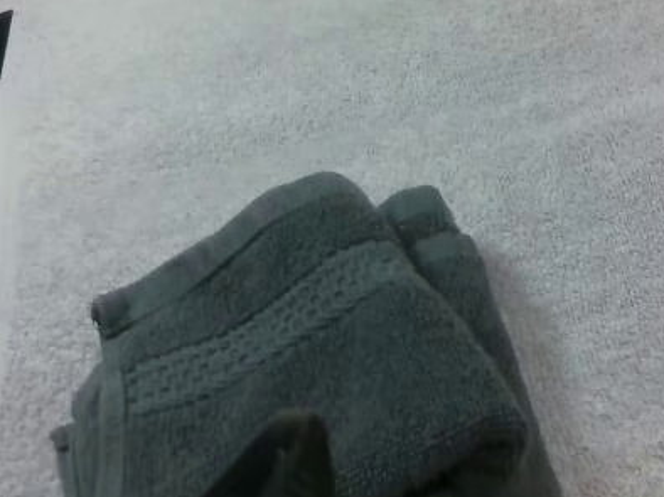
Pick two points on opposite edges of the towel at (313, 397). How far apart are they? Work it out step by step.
True size ≈ 17.3 cm
Endpoints: (59, 465), (508, 345)
Size in pixels = √((508 - 59)² + (465 - 345)²) = 465 px
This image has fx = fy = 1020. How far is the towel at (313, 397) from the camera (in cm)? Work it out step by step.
Distance from the camera = focal length × true size / size in pixels = 1020 × 17.3 / 465 = 37.9 cm
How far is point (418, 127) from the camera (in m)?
0.476
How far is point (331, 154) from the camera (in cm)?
47.5
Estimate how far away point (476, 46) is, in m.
0.504
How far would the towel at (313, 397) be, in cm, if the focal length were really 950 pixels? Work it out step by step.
Distance from the camera = focal length × true size / size in pixels = 950 × 17.3 / 465 = 35.3 cm
